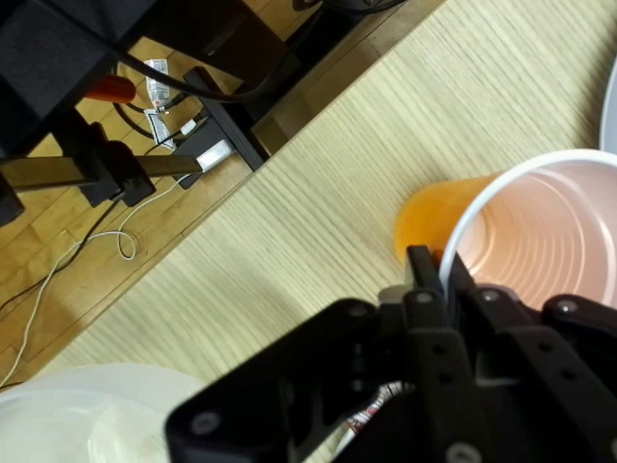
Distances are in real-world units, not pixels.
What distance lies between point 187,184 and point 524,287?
0.960m

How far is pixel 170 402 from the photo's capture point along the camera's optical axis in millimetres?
242

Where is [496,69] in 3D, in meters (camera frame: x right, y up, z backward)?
(0.106, 0.091, -0.258)

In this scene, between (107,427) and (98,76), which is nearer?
(98,76)

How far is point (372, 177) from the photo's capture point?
277 mm

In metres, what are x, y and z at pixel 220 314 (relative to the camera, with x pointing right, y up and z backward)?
(-0.055, -0.053, -0.306)

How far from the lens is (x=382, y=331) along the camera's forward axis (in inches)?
4.78

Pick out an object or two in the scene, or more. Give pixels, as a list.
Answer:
- orange cup (435, 209)

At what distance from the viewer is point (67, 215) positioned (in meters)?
1.181

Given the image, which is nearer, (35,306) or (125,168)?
(125,168)

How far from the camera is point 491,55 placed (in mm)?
256

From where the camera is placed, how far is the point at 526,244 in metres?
0.230

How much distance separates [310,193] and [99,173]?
129 millimetres

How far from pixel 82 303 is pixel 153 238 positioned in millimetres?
264

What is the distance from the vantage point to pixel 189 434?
84 millimetres

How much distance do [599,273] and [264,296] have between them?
0.617 ft

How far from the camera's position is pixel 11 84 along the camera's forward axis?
0.239 m

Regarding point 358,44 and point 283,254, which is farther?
point 358,44
